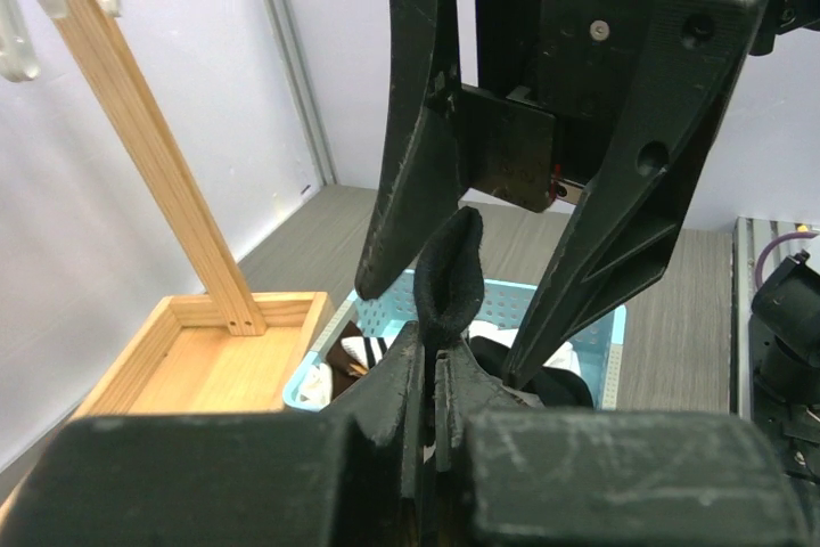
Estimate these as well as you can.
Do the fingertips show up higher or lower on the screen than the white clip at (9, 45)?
lower
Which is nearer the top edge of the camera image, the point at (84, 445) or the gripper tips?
the gripper tips
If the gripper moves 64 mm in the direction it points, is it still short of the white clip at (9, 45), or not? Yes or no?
yes
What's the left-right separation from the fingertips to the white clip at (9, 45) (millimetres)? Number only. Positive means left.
158
